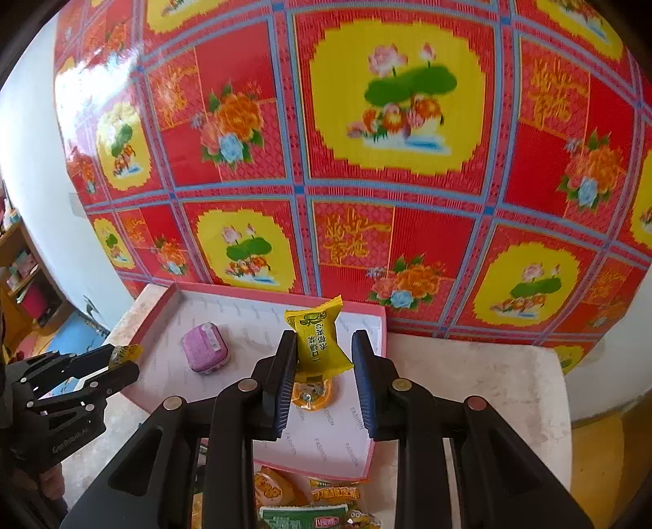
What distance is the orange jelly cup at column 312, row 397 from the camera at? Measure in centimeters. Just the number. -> 20
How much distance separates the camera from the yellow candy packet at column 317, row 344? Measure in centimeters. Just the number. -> 12
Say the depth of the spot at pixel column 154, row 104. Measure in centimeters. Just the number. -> 15
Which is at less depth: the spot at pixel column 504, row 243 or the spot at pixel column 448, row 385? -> spot at pixel column 504, row 243
